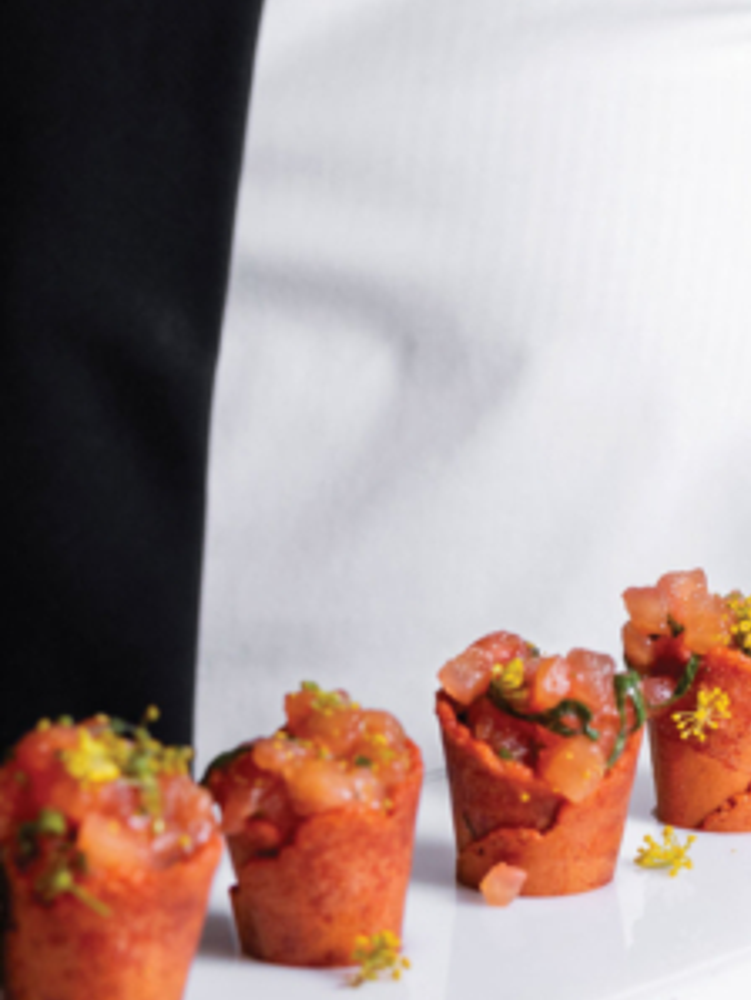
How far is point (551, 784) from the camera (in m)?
0.712
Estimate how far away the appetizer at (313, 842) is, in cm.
69.0
